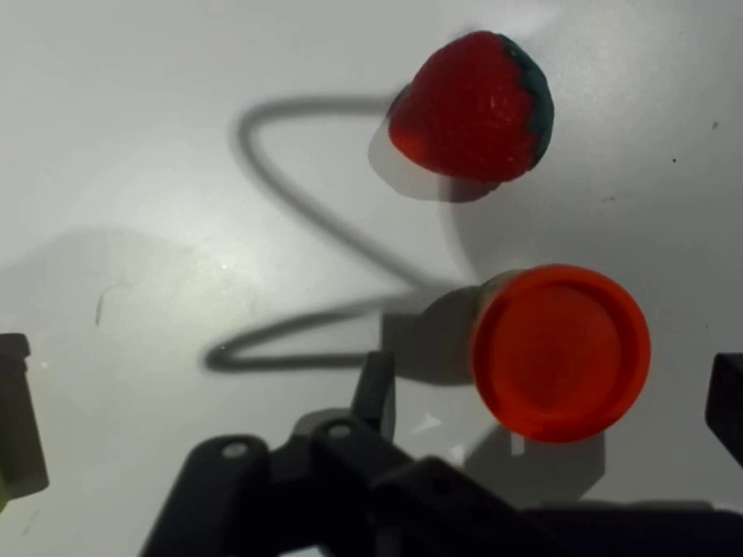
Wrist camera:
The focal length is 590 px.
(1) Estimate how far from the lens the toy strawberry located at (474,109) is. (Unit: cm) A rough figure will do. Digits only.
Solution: 16
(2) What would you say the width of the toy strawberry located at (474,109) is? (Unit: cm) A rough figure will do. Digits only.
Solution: 4
